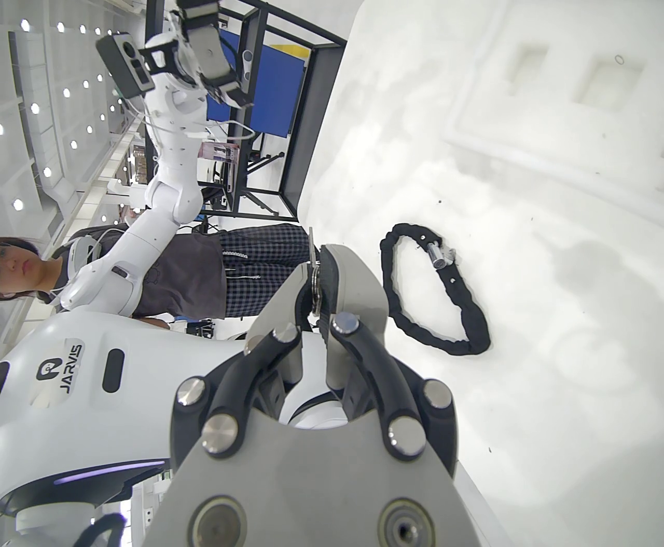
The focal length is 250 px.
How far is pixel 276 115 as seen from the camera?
213.2 cm

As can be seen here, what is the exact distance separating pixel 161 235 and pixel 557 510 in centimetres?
84.3

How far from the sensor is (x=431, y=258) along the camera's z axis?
383 mm

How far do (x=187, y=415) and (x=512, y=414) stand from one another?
41.2 cm

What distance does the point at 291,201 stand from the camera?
1423 millimetres

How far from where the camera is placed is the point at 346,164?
60.6 cm

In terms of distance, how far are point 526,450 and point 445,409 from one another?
1.253ft

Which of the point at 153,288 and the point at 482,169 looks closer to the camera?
the point at 482,169

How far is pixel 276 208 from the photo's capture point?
2.669m

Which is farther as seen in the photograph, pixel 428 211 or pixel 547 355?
pixel 428 211

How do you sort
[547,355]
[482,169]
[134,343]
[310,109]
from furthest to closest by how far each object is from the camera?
[310,109]
[134,343]
[482,169]
[547,355]

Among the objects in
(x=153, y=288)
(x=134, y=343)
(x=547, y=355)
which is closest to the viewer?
(x=547, y=355)

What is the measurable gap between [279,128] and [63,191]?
5408 mm

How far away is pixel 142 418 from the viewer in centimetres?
35.1

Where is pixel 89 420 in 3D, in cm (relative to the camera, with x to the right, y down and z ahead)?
(-30.7, 20.5, 30.8)

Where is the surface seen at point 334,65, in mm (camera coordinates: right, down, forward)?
(56, -860, 1014)

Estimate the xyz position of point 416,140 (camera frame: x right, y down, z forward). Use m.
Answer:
(0.169, -0.224, 0.430)

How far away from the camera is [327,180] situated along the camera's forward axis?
0.685 metres

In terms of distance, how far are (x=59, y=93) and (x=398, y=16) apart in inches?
263.16

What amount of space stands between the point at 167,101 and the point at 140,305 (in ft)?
2.074

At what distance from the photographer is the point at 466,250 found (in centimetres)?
36.3

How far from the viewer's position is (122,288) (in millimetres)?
529

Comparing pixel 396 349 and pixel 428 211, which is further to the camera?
pixel 396 349
